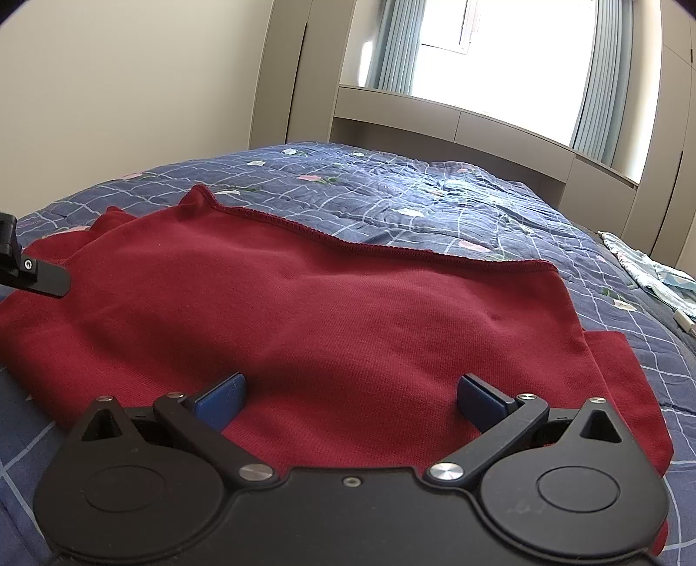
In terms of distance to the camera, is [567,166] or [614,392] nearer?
[614,392]

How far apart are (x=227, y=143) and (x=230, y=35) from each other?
674 millimetres

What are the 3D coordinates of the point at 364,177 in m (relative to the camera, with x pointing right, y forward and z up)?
(0.027, 0.692, 0.271)

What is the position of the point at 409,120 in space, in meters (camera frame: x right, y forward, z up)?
(0.314, 1.569, 0.971)

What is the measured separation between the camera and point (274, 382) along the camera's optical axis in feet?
0.482

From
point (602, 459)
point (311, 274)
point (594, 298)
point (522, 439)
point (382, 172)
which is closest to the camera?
point (602, 459)

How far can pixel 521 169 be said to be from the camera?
1.569 m

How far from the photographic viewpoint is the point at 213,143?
1.559m

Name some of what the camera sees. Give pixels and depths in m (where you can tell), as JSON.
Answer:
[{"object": "bedspread", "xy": [435, 205]}, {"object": "beige ledge", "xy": [457, 126], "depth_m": 1.503}, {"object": "light blue patterned cloth", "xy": [653, 270]}, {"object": "red garment", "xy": [326, 305], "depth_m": 0.200}]

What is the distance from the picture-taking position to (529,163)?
1455 mm

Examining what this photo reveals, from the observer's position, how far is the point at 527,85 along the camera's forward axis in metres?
1.623

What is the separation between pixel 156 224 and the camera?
248 millimetres

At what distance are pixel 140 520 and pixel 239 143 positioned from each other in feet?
6.949

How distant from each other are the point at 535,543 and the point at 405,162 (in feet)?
3.826

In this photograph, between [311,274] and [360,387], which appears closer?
[360,387]

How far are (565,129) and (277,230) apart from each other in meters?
2.304

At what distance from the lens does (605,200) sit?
1.361 meters

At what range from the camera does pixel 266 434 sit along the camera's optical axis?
0.124 m
